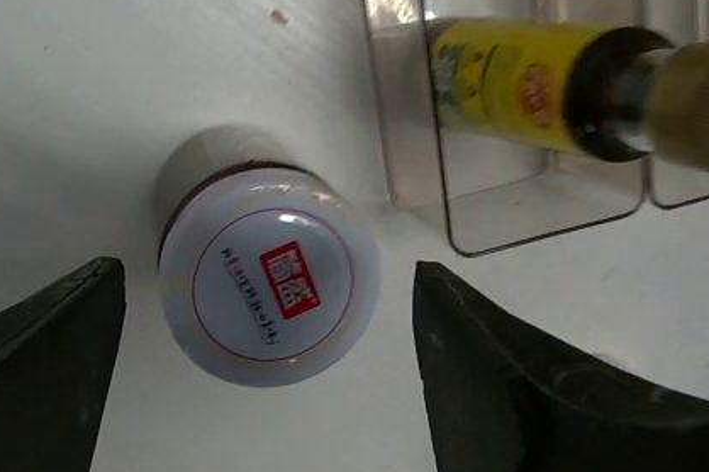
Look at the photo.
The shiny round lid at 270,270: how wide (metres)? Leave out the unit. 0.060
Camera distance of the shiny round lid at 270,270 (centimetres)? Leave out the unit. 17.7
